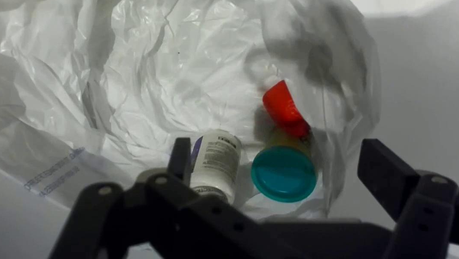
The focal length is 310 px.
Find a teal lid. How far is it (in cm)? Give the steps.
Location: (283, 167)
Edges: (251, 174), (316, 174)
Size in the image = 316 − 251 = 65 px
Physical size ≈ 5.1 cm
Depth = focal length × physical size / size in the image = 310 × 5.1 / 65 = 24.3 cm
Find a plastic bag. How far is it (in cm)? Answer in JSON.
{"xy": [118, 49], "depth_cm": 29.4}
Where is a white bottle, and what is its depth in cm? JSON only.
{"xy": [218, 147], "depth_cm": 28.7}
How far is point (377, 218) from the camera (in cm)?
30.9
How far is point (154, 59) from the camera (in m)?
0.290
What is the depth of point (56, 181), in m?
0.276
